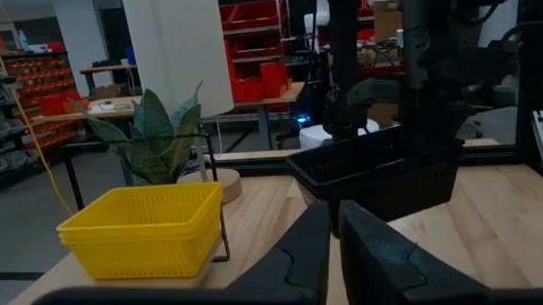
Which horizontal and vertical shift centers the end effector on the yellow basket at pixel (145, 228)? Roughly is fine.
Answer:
It needs 18 cm left and 14 cm down.
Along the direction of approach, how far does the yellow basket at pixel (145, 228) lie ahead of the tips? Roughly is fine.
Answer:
That'd be 23 cm.
